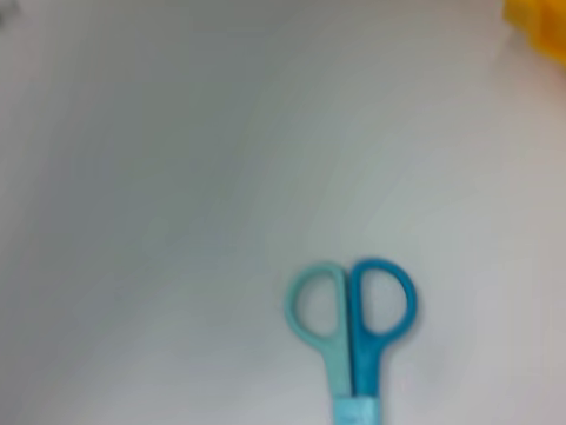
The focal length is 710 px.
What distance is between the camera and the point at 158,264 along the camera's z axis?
0.981ft

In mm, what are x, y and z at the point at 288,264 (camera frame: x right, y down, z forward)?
(2, 21, 289)

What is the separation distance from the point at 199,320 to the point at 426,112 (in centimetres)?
12.5

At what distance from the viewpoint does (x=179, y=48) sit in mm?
317

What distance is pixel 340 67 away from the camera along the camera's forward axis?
0.986 ft

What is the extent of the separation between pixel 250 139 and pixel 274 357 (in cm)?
9.1

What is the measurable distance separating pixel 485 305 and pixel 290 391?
3.22 inches

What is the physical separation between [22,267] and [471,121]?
7.84 inches

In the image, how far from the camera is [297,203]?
293mm

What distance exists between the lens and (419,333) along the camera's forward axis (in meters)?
0.274

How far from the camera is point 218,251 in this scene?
11.62 inches

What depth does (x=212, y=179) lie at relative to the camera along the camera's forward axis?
0.302m

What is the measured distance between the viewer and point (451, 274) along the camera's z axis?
0.904ft

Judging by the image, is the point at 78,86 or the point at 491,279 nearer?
the point at 491,279

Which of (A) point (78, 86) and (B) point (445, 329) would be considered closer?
(B) point (445, 329)

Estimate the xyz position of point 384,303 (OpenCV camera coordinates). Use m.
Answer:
(0.039, 0.035, 0.277)

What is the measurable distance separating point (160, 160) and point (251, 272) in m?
0.064

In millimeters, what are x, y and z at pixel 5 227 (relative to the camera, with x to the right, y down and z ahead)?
(-123, 7, 316)

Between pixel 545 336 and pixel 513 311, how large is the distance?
0.014 m

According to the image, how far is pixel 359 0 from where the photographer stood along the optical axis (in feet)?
1.000
